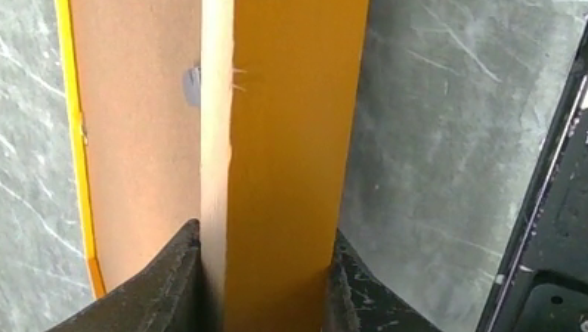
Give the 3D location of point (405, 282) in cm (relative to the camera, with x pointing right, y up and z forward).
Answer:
(7.1, -7.4, 40.8)

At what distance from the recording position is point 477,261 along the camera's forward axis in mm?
379

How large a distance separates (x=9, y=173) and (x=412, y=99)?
34.0 centimetres

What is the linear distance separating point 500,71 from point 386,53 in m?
0.06

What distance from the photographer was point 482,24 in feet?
1.02

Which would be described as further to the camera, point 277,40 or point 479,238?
point 479,238

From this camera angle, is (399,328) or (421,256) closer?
(399,328)

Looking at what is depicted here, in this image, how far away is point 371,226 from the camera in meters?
0.40

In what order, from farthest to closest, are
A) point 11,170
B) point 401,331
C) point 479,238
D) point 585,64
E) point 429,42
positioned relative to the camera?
point 11,170
point 479,238
point 429,42
point 585,64
point 401,331

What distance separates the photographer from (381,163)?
372mm

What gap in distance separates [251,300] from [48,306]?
52.5 cm

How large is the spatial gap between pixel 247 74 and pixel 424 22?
24.6 centimetres

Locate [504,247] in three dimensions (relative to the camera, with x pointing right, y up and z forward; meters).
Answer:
(0.122, -0.047, 0.368)

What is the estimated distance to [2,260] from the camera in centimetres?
57.7

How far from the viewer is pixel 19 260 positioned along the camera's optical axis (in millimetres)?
566

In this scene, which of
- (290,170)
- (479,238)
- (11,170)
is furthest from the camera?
(11,170)

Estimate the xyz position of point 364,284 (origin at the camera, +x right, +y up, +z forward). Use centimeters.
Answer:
(1.1, -1.9, 10.4)

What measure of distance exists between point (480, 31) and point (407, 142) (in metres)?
0.08

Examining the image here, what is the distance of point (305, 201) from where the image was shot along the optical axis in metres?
0.11

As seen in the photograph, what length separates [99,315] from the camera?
9.0 cm

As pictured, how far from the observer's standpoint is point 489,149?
34.2cm

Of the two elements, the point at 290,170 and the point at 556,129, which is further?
the point at 556,129

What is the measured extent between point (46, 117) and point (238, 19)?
0.41 metres
